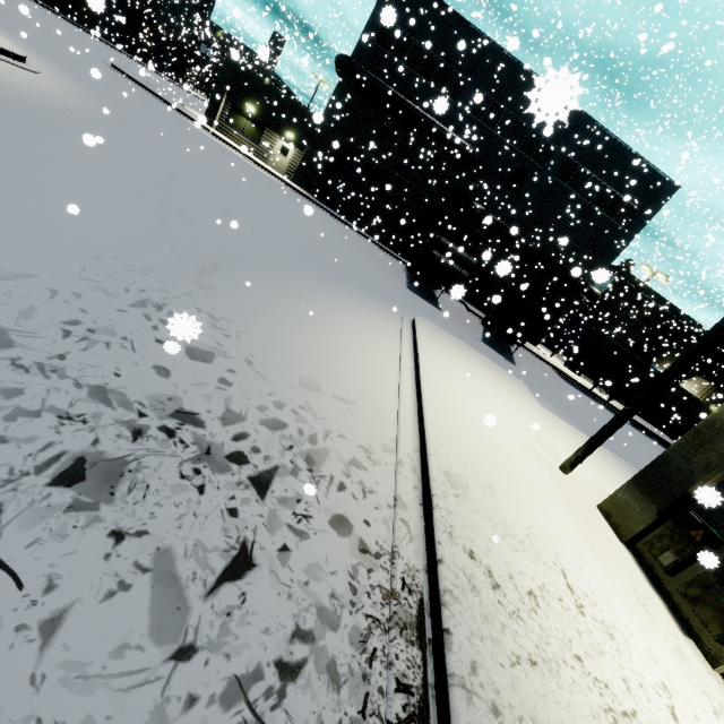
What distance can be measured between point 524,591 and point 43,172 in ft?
32.4

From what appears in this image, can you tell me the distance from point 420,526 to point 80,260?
5.64 m

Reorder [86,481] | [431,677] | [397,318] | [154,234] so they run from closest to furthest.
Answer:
[86,481] → [431,677] → [154,234] → [397,318]

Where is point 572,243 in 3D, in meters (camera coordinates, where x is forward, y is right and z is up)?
(28.61, 16.67, 9.34)

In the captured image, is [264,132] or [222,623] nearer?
[222,623]

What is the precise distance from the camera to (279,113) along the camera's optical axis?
27641 millimetres

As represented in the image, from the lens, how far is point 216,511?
10.1 ft

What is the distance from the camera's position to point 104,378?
11.7 feet

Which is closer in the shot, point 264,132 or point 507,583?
point 507,583

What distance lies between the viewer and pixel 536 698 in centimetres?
304

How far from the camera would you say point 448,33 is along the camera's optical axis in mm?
24781

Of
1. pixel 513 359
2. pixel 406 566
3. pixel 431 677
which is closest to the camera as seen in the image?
pixel 431 677

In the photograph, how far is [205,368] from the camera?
179 inches

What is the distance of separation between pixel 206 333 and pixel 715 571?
8.26 metres

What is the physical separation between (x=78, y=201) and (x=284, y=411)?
5422 mm

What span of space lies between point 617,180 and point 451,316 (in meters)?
18.6

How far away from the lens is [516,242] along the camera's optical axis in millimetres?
26328

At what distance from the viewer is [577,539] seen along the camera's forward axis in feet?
19.4

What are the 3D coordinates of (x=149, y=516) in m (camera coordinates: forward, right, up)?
(2.75, -1.61, -1.17)

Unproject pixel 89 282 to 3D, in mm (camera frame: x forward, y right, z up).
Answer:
(4641, -3488, 1022)

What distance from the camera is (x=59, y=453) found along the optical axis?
9.05 ft

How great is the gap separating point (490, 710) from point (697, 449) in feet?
21.2

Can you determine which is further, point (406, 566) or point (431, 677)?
point (406, 566)
